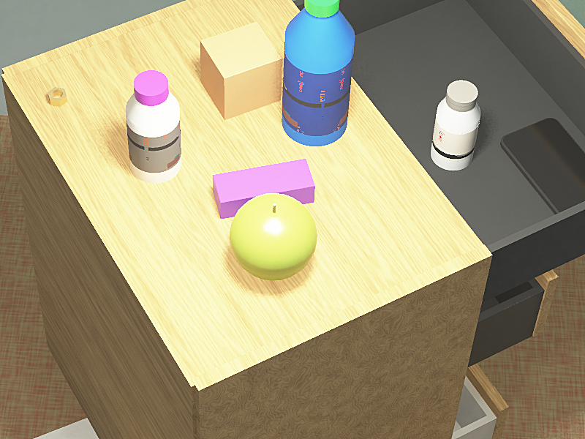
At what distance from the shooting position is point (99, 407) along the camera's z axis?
172.0cm

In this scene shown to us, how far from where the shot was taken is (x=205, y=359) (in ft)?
4.29

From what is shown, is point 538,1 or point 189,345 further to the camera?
point 538,1

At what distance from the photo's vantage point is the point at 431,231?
4.584ft

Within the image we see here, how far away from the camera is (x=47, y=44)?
3417mm

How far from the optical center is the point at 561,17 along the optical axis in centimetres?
158.7

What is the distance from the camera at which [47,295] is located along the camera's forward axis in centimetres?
173.6

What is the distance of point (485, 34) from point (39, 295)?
0.58 meters

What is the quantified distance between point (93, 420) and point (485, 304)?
0.47 meters

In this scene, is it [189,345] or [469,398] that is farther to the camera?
[469,398]

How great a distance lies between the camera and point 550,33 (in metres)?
1.60

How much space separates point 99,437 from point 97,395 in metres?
0.12

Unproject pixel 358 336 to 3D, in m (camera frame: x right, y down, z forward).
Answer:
(0.057, 0.102, 1.366)

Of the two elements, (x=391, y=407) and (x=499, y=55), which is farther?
(x=499, y=55)

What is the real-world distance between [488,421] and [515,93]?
360 millimetres

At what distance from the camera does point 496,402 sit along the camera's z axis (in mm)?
1713

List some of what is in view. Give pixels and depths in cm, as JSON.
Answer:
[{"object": "bottle", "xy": [317, 74], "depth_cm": 137.5}]

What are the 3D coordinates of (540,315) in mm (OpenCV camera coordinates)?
(248, 97, 1578)
